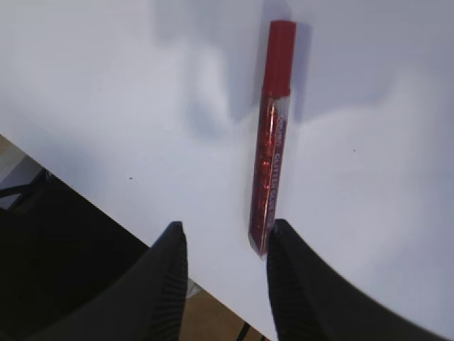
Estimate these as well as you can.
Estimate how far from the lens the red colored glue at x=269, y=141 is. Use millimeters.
Somewhere near 180 millimeters.

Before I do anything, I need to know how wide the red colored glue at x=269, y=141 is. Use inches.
The red colored glue at x=269, y=141: about 0.6 inches.

